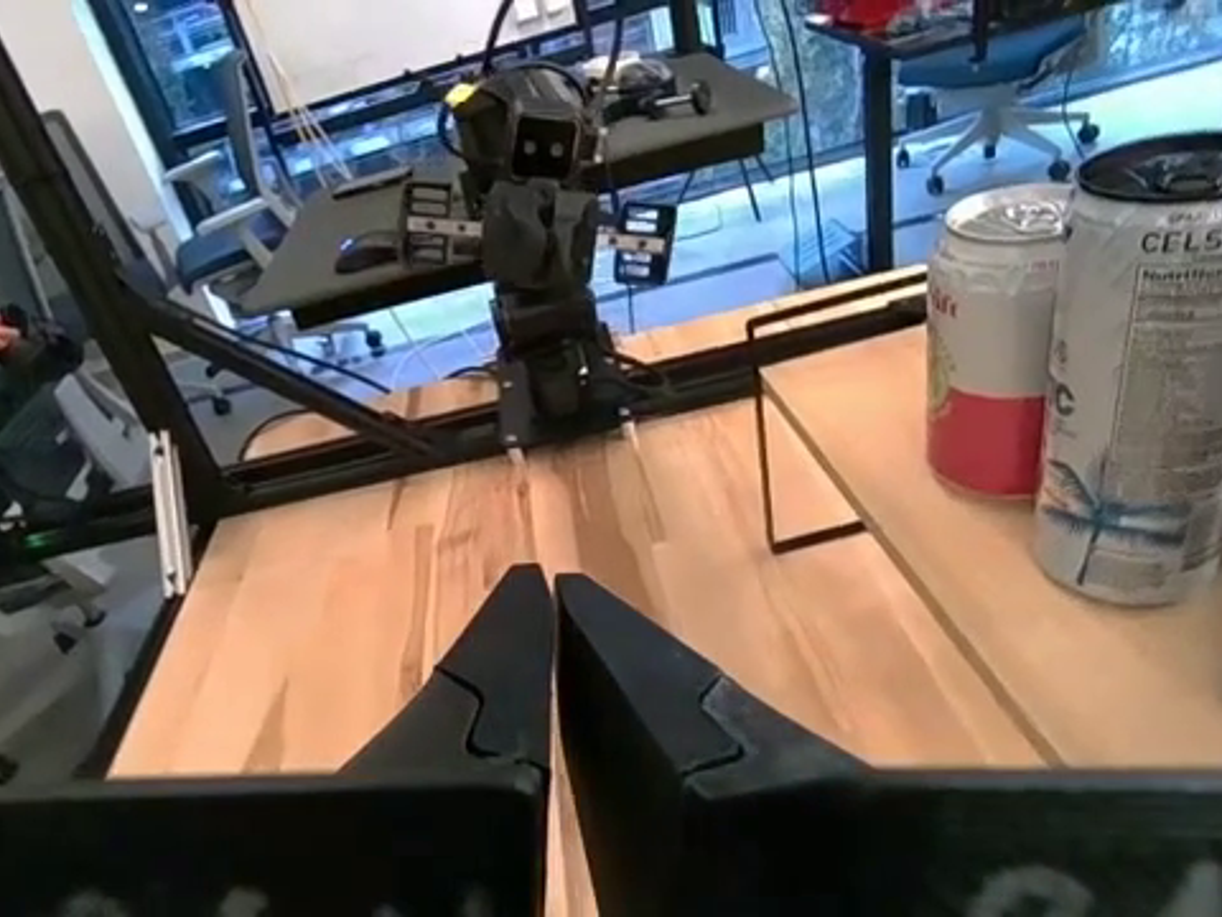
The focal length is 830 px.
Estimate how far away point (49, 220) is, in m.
0.660
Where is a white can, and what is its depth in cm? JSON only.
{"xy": [1167, 329], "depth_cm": 24.3}
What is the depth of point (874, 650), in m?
0.496
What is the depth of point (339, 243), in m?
1.338
